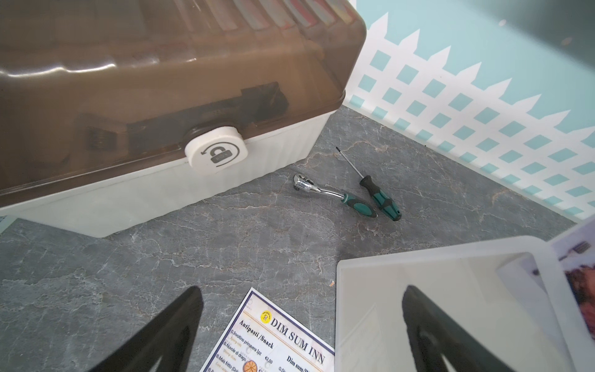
Distance from the claw tips to the screwdriver at x=385, y=203 is estimated at 295 millimeters.
